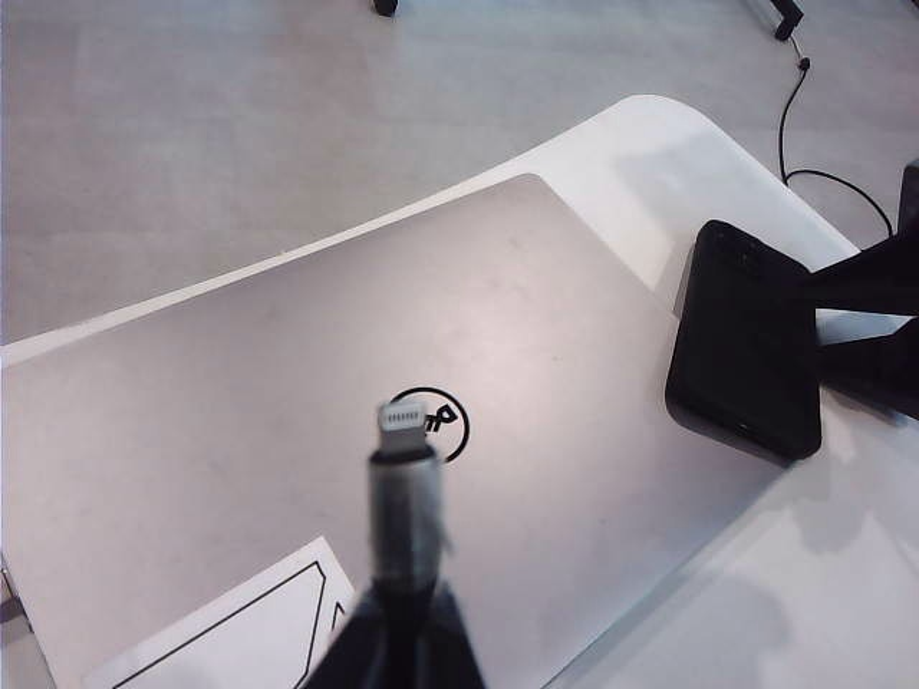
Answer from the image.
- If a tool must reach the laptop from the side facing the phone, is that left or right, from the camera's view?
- right
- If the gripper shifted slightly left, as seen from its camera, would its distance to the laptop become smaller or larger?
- smaller
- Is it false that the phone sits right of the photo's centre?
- no
